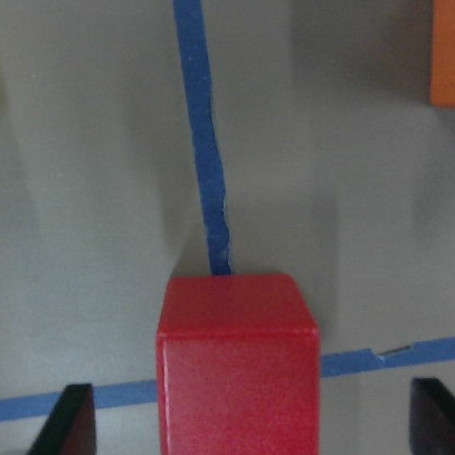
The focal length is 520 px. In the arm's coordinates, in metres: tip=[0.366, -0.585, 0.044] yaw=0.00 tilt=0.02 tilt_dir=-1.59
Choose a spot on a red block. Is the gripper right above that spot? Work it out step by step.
Red block: at (238, 335)
Going straight down, the gripper lands at: (248, 391)
Offset right in the picture ≈ -0.003 m
Offset up in the picture ≈ 0.019 m
Picture right, in the arm's axes = (cos(yaw), sin(yaw)) = (cos(0.00), sin(0.00)) = (1.000, 0.000)
Picture up, in the arm's axes = (-sin(yaw), cos(yaw)) = (0.000, 1.000)
Move = offset right × picture right + offset up × picture up = -0.003 × (1.000, 0.000) + 0.019 × (0.000, 1.000) = (-0.003, 0.019) m
Goal = tip + move = (0.366, -0.585) + (-0.003, 0.019) = (0.363, -0.566) m
Length of the move = √((-0.003)² + 0.019²) = 0.019 m
Lined up (within 0.02 m)? 0.019 < 0.02, so yes
